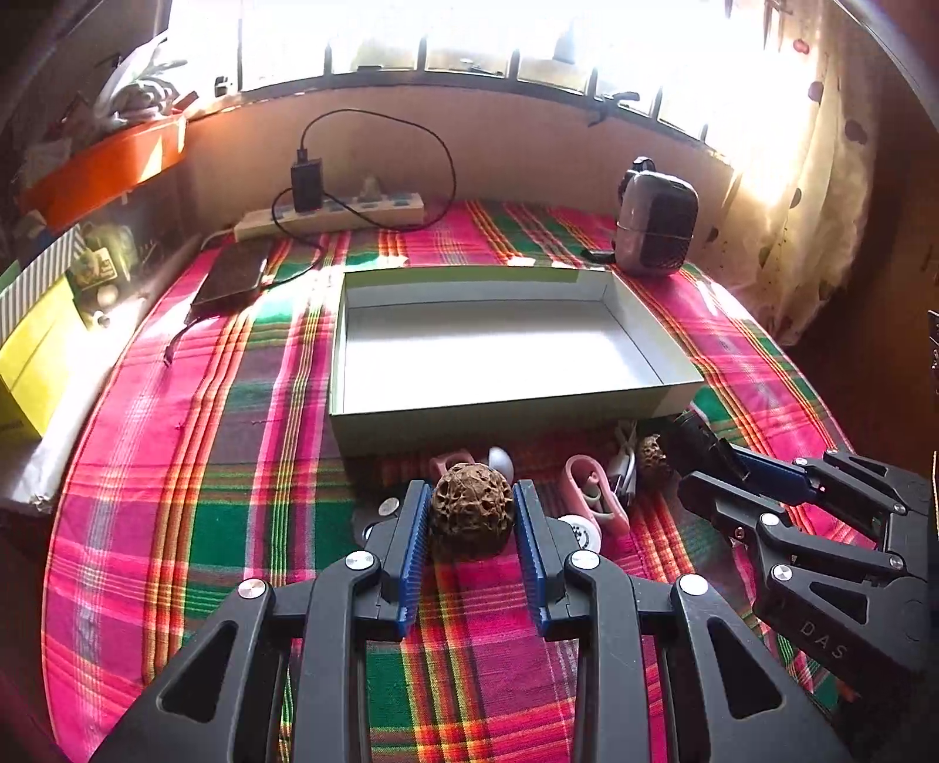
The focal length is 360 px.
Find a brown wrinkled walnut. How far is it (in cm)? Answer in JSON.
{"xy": [470, 504], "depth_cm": 10.3}
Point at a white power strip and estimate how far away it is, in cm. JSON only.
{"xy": [396, 210], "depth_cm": 40.3}
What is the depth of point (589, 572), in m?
0.073
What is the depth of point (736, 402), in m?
0.257
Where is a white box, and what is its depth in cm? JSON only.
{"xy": [445, 356], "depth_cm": 25.2}
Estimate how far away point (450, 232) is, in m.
0.415
